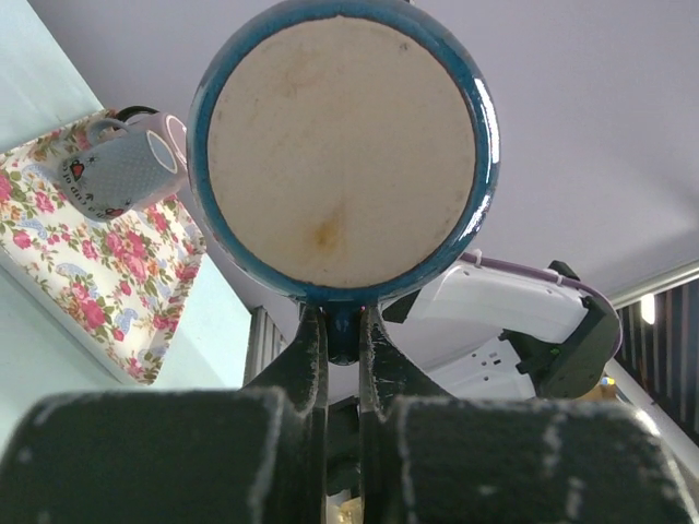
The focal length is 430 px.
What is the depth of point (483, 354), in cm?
48.5
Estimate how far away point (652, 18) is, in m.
0.606
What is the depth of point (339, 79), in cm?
10.0
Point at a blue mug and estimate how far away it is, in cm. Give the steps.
Position in the image: (343, 139)
Opposite edges: (233, 36), (454, 260)
Span in pixels = sqrt((454 - 233)**2 + (260 - 36)**2) = 315 px
Physical span ~ 7.8 cm
Distance = focal length * physical span / span in pixels = 430 * 7.8 / 315 = 10.6 cm
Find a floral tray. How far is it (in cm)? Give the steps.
Position in the image: (115, 278)
Opposite edges: (22, 145), (171, 338)
Span in pixels = sqrt((171 - 22)**2 + (338 - 145)**2) = 244 px
Physical span ~ 21.3 cm
Distance = focal length * physical span / span in pixels = 430 * 21.3 / 244 = 37.5 cm
